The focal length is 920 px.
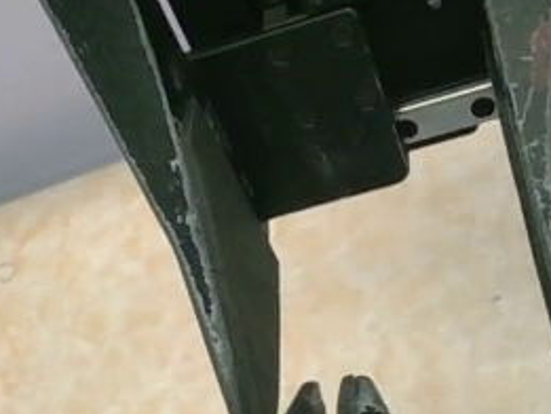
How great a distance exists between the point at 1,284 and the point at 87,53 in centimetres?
76.3

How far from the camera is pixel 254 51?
20.8 centimetres

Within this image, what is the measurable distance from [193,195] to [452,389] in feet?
1.502

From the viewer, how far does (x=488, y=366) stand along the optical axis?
60.1 centimetres

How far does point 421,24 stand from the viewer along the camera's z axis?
207 mm

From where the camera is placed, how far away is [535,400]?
1.866 feet

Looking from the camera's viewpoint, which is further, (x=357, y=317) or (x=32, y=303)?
(x=32, y=303)

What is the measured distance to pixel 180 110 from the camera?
19.4 cm

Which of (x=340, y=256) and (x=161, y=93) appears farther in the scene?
(x=340, y=256)

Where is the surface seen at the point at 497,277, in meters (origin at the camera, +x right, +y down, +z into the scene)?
(0.159, 0.051, 0.641)

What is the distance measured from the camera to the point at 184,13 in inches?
8.76

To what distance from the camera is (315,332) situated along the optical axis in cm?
68.7

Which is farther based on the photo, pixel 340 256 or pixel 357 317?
pixel 340 256

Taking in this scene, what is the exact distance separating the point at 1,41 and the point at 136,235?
233 millimetres

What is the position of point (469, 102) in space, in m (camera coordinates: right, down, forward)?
(0.047, -0.025, 0.218)

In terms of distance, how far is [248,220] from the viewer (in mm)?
212

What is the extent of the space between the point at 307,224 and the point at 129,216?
0.200 m

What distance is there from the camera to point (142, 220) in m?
0.864

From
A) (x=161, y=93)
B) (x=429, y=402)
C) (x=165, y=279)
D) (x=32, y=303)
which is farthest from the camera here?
(x=32, y=303)

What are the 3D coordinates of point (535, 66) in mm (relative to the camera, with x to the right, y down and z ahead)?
(47, -25, 165)

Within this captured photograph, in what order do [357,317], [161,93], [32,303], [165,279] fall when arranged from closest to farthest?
[161,93], [357,317], [165,279], [32,303]

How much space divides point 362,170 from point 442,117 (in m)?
0.023
